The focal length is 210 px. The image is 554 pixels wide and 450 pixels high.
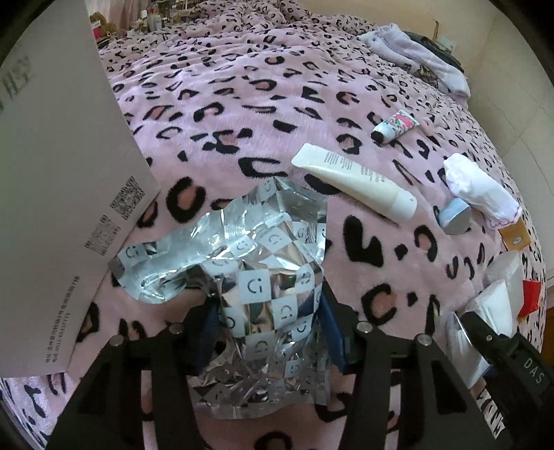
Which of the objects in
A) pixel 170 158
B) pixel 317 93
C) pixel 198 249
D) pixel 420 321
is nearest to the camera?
pixel 198 249

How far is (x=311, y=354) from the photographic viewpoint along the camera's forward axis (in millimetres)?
104

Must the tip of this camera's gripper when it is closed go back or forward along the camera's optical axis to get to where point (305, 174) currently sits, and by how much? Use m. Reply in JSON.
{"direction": "forward", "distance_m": 0.037}

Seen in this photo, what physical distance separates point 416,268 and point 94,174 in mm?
228

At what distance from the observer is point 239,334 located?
85 millimetres

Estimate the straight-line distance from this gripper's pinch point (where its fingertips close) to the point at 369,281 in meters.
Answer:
0.07

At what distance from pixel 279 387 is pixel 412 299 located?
0.375 ft

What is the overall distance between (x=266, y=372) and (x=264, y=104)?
0.25 meters

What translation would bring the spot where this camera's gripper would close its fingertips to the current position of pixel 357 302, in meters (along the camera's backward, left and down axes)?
(-0.001, -0.059, 0.013)

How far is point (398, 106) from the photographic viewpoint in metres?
0.27

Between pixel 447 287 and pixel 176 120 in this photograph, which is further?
pixel 176 120

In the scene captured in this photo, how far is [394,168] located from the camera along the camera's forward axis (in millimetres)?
186

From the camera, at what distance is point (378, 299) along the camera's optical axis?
0.432ft

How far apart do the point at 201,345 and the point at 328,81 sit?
14.34 inches

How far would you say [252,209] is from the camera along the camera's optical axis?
109 millimetres

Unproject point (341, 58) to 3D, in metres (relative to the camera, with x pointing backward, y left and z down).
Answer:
(-0.352, -0.164, -0.402)

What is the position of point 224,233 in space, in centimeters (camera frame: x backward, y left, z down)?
(-10.1, 2.3, 0.1)

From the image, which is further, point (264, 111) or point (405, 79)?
point (405, 79)

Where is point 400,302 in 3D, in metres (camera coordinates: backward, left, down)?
(-0.131, -0.096, 0.052)

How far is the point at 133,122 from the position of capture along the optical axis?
0.644ft

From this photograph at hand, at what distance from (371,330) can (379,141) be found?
22.4 cm

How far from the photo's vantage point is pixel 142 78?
0.807ft

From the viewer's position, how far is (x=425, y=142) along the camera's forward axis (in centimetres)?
22.4

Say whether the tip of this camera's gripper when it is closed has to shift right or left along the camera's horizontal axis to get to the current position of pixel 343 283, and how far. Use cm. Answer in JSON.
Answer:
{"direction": "right", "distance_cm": 4.8}

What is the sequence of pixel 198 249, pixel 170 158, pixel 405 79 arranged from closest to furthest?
1. pixel 198 249
2. pixel 170 158
3. pixel 405 79

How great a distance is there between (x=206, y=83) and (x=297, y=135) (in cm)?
16.6

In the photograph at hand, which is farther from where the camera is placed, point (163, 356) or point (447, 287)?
point (447, 287)
